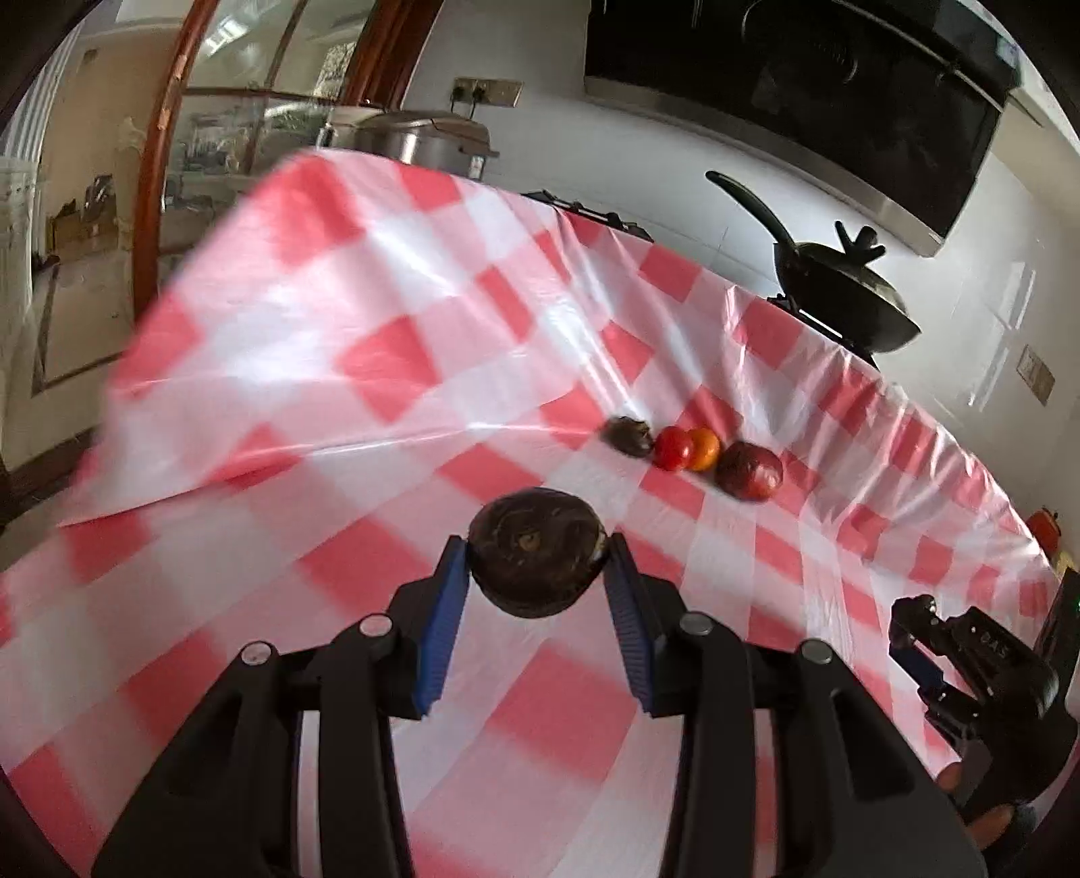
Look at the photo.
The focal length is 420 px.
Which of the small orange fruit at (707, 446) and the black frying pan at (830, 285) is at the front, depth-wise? The small orange fruit.
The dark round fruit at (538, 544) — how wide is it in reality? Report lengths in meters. Approximately 0.039 meters.
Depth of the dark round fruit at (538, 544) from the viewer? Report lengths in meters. Approximately 0.113 meters.
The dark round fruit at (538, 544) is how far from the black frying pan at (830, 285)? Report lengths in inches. Approximately 24.3 inches.
